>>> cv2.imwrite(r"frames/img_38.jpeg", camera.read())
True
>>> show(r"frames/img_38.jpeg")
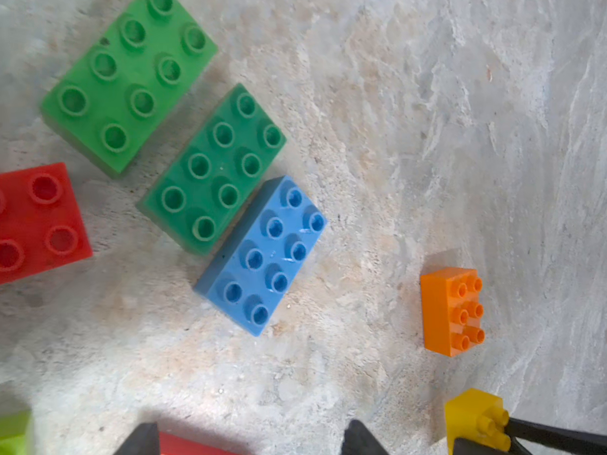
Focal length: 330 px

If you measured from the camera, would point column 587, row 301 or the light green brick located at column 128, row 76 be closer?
Should be the light green brick located at column 128, row 76.
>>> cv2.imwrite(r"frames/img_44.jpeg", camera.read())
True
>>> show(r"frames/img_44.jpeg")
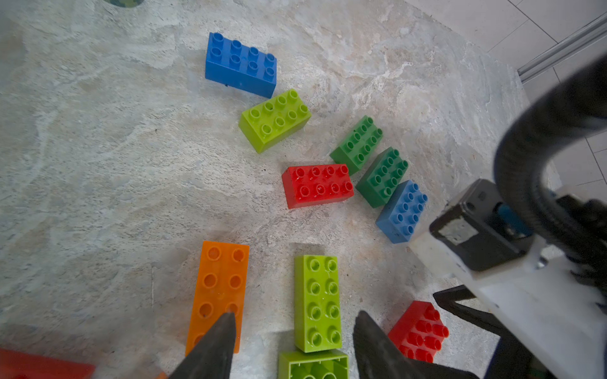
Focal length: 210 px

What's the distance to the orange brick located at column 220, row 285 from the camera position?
Somewhere near 134 millimetres.
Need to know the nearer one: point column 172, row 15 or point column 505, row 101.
Point column 172, row 15, by the look of it.
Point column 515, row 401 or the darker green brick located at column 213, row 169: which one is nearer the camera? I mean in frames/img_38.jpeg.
Should be the darker green brick located at column 213, row 169.
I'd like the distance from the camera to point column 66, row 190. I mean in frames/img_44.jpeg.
That's 133 millimetres.
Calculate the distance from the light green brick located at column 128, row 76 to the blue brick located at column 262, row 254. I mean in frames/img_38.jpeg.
I'd say 79 millimetres.
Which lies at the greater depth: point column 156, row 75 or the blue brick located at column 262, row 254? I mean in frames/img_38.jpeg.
The blue brick located at column 262, row 254 is further.
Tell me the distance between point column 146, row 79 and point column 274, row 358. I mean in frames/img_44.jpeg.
approx 224 millimetres
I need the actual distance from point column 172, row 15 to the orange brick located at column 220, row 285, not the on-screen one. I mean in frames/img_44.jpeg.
229 millimetres or so.
